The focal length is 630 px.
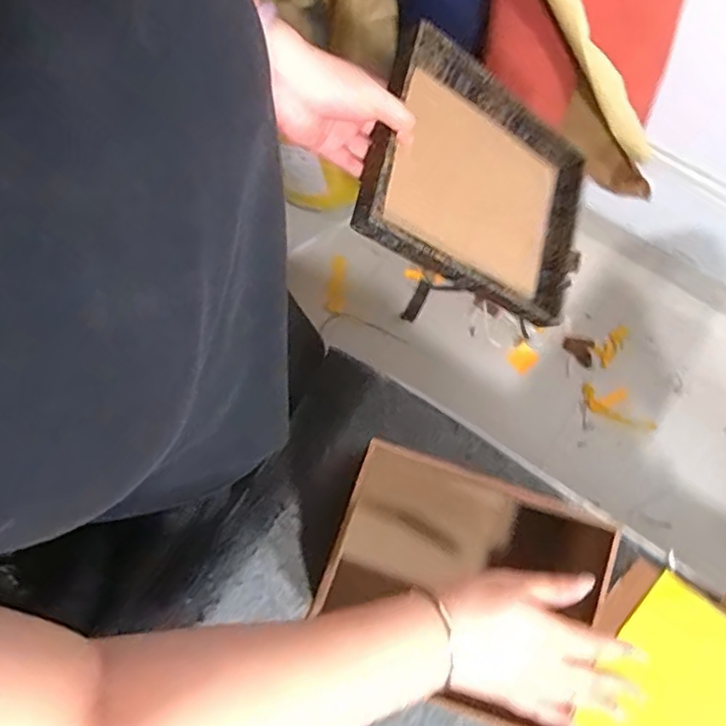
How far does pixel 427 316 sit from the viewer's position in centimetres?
160.5

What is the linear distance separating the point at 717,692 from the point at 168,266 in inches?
27.81

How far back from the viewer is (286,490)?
0.784 m

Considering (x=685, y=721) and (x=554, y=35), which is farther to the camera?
(x=554, y=35)

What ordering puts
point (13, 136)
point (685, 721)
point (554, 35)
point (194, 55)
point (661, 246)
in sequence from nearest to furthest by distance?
point (13, 136)
point (194, 55)
point (685, 721)
point (554, 35)
point (661, 246)

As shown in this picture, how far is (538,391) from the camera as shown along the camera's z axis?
1551 millimetres

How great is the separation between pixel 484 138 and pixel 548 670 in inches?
19.74

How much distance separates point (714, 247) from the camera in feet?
4.387

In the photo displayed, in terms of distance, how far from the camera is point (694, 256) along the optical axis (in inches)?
55.46

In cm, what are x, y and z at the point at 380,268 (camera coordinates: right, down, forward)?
(4.9, -24.4, 161.2)

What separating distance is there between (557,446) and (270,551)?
93.1cm

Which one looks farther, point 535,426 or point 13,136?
point 535,426

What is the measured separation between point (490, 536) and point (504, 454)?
101 millimetres

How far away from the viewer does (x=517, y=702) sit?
489 millimetres

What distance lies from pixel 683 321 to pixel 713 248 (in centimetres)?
25.7

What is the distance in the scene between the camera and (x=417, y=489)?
0.774 metres

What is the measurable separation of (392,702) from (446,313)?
48.88 inches

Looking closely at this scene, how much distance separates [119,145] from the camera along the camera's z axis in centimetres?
23.9

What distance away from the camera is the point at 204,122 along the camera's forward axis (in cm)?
27.2

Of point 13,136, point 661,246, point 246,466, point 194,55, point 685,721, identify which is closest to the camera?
point 13,136

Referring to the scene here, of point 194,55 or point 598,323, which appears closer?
point 194,55

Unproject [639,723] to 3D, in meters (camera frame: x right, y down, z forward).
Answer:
(0.294, 0.380, 0.661)

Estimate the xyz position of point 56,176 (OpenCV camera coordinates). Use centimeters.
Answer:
(-10.2, -6.3, 22.1)
